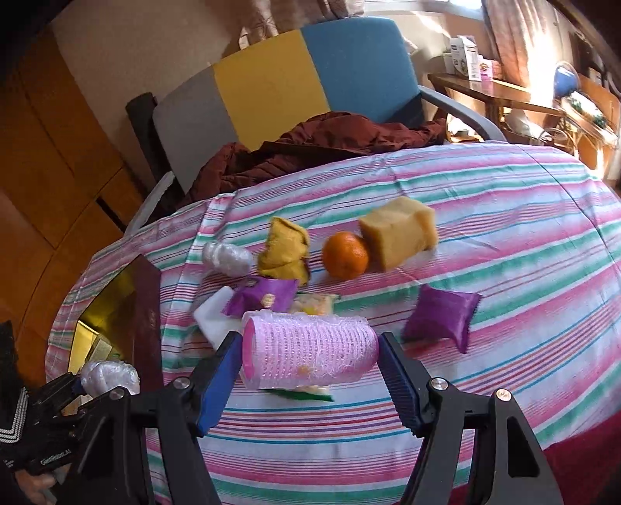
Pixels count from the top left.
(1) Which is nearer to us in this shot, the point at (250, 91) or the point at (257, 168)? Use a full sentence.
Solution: Between the point at (250, 91) and the point at (257, 168), the lens is nearest to the point at (257, 168).
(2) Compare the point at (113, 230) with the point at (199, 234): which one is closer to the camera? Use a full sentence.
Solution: Comparing the point at (113, 230) with the point at (199, 234), the nearer to the camera is the point at (199, 234).
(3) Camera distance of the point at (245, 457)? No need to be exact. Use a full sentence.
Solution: From where the picture was taken, the point at (245, 457) is about 6 inches away.
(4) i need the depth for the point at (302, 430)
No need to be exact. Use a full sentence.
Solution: The point at (302, 430) sits 7 inches from the camera.
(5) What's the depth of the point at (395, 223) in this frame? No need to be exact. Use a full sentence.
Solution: Relative to the camera, the point at (395, 223) sits at a depth of 8 inches.
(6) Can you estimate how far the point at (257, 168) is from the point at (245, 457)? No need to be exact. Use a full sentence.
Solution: The real-world distance between the point at (245, 457) and the point at (257, 168) is approximately 21 inches.
